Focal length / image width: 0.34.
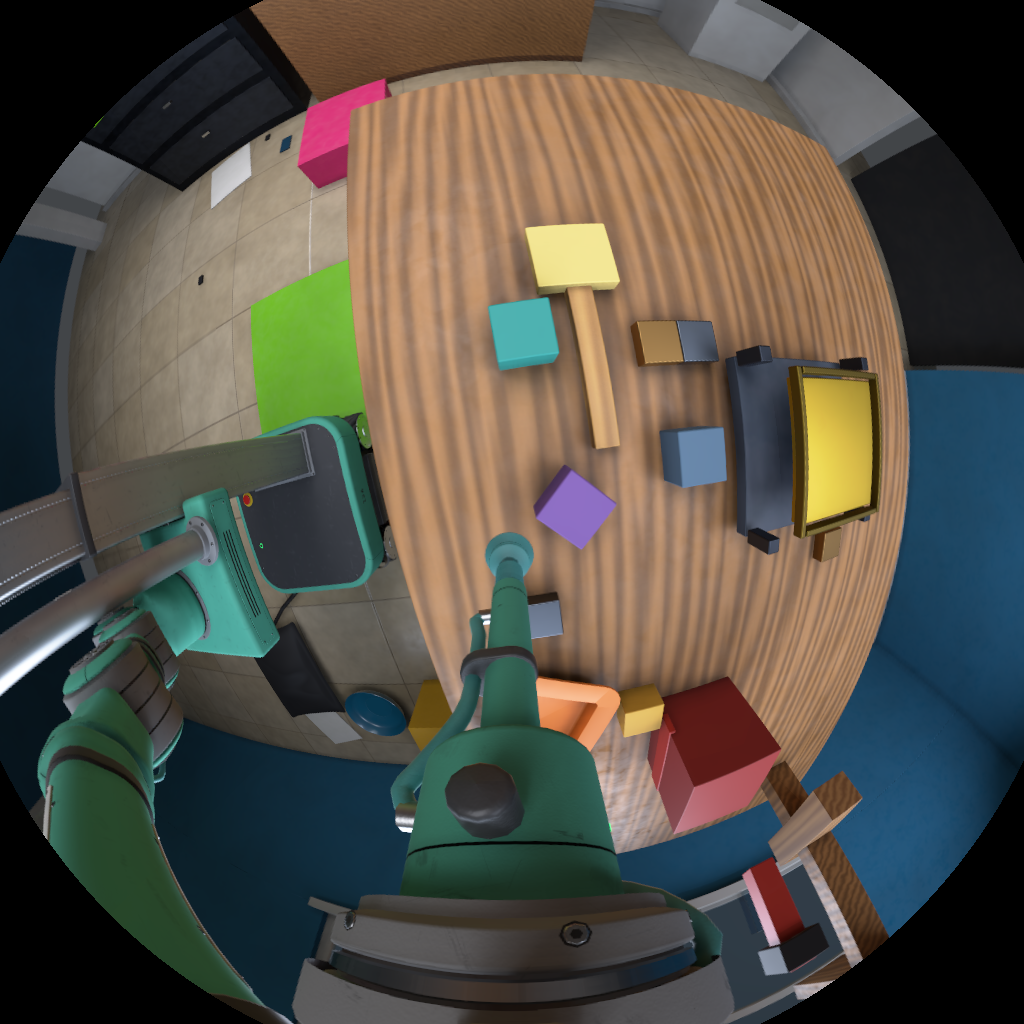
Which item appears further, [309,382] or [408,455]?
[309,382]

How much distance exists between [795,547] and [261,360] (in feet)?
5.626

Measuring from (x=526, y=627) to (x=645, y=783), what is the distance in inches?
28.28

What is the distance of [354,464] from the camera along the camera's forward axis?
93.1 centimetres

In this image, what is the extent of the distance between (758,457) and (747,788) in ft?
1.573

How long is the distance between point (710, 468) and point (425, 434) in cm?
31.5

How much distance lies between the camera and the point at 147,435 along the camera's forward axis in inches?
43.09

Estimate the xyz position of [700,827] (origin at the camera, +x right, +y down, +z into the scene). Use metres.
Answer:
(0.594, 0.994, 0.632)

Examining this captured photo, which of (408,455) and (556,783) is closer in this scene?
(556,783)

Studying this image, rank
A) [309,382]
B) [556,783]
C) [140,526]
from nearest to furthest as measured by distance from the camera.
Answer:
[556,783] < [140,526] < [309,382]

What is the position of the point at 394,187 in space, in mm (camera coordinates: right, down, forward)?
(-153, -422, 284)

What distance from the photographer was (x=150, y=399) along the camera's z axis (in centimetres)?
104.7

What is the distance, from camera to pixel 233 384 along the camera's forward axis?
106.1 cm

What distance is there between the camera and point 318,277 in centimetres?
95.8

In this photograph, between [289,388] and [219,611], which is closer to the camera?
[219,611]

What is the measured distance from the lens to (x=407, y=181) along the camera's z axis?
282 mm

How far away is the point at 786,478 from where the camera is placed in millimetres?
340

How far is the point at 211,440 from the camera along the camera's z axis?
1.117m

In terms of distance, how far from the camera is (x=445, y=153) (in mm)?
270

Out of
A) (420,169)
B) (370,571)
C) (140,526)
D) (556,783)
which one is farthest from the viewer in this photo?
(370,571)

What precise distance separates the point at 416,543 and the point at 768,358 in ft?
1.465

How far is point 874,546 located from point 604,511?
63.1cm

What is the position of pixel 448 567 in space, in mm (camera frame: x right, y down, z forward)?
(-76, 67, 405)
